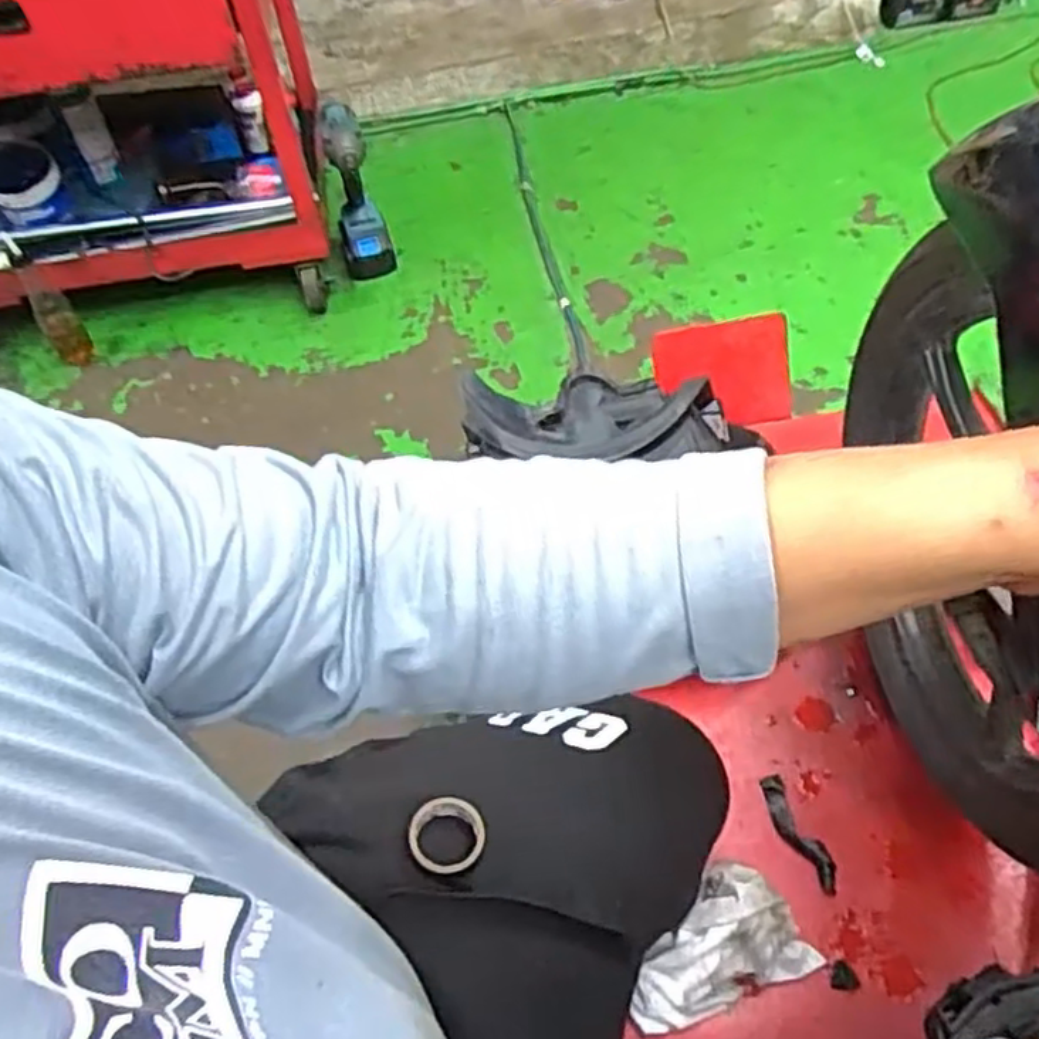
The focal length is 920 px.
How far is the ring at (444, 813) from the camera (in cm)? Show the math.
Edges: (445, 796), (445, 876)
True span ≈ 4.8 cm
Span in pixels = 876 − 796 = 80 px
Depth = focal length × true span / span in pixels = 920 × 4.8 / 80 = 55.2 cm
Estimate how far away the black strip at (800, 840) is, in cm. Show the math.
Edges: (760, 779), (836, 893)
True span ≈ 11.6 cm
Span in pixels = √((836 − 760)² + (893 − 779)²) = 137 px
Depth = focal length × true span / span in pixels = 920 × 11.6 / 137 = 77.9 cm
